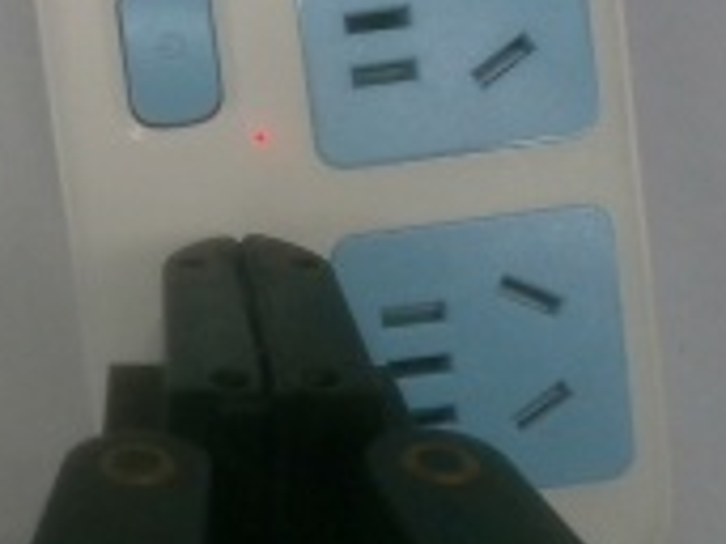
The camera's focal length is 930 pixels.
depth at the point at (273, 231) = 11.4 cm.
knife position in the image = No knife in this image.
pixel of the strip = (70, 61)
